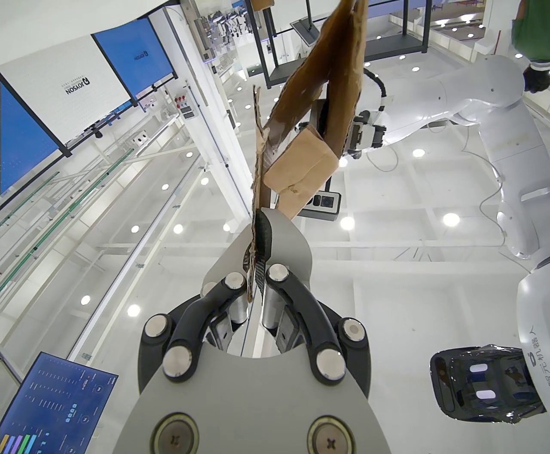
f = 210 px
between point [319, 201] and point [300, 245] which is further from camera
point [319, 201]
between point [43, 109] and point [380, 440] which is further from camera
point [43, 109]
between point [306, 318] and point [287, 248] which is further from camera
point [287, 248]
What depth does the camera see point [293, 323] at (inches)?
3.0
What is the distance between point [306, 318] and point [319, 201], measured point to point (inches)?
9.3
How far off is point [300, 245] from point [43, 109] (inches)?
129.2
